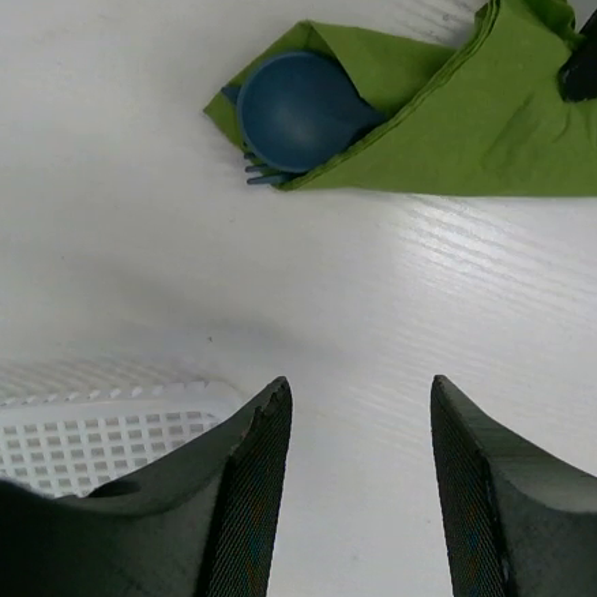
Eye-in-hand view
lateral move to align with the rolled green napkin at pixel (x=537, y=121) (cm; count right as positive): 6.1
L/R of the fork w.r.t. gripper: left
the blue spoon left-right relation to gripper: left
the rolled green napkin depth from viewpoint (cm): 17.9
